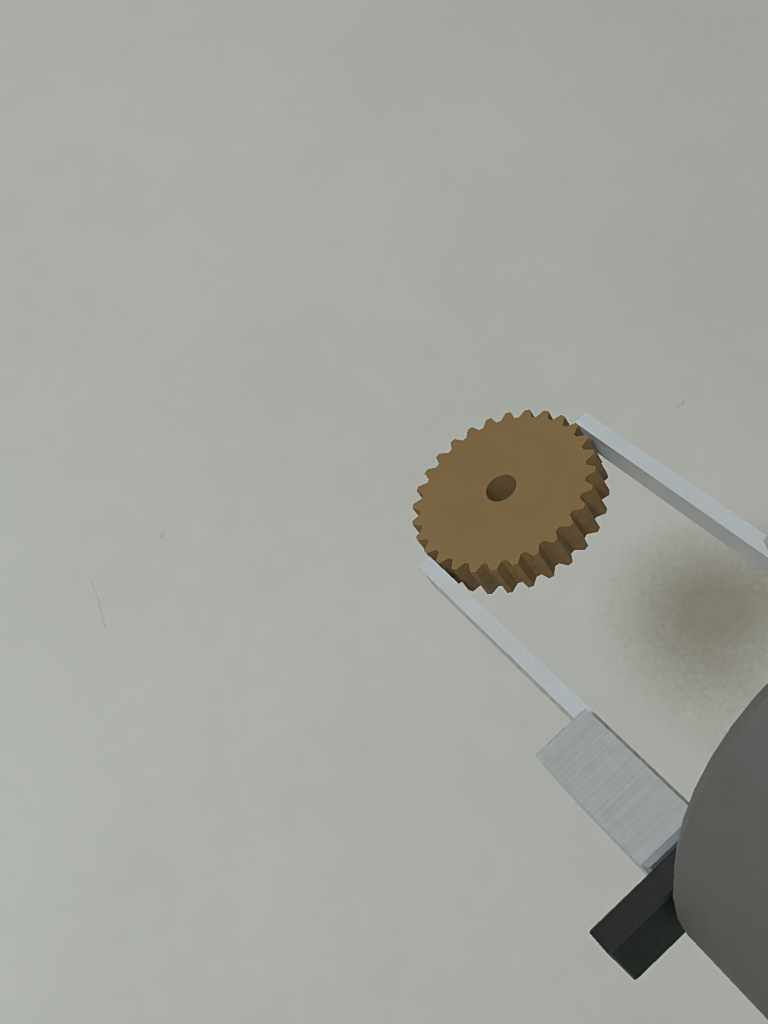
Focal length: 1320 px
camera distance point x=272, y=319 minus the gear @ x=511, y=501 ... 18.8 centimetres
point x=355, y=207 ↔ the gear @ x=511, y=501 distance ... 23.8 centimetres
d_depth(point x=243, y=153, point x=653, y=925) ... 27.9 centimetres
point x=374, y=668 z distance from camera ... 46.2 centimetres
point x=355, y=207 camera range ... 51.1 centimetres
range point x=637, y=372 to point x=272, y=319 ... 14.0 centimetres
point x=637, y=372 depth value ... 50.3 centimetres
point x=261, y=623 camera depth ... 46.3 centimetres
